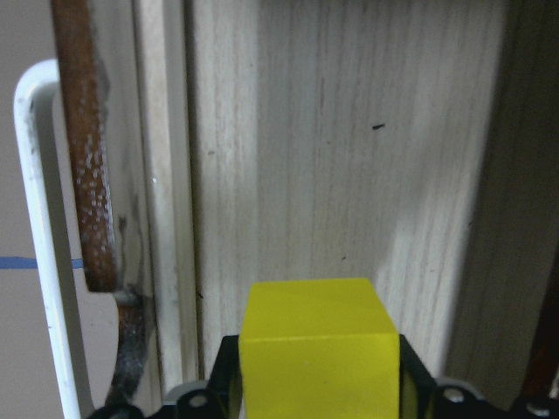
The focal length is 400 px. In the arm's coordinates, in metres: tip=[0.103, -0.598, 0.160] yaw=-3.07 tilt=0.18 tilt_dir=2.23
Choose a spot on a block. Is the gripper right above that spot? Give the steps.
Block: pixel (319, 350)
Spot straight below the gripper: (313, 356)
Error right in the picture: about -0.003 m
Error up in the picture: about 0.023 m
Picture right, in the arm's axes = (cos(yaw), sin(yaw)) = (cos(-3.07), sin(-3.07)) = (-0.997, -0.072)
Picture up, in the arm's axes = (-sin(yaw), cos(yaw)) = (0.072, -0.997)
Move = error right * picture right + error up * picture up = -0.003 * (-0.997, -0.072) + 0.023 * (0.072, -0.997) = (0.005, -0.023) m
New position = tip + move = (0.103, -0.598) + (0.005, -0.023) = (0.108, -0.621) m
Length of the move = sqrt(0.005^2 + (-0.023)^2) = 0.024 m
Lined up (within 0.02 m)? 0.024 >= 0.02, so no
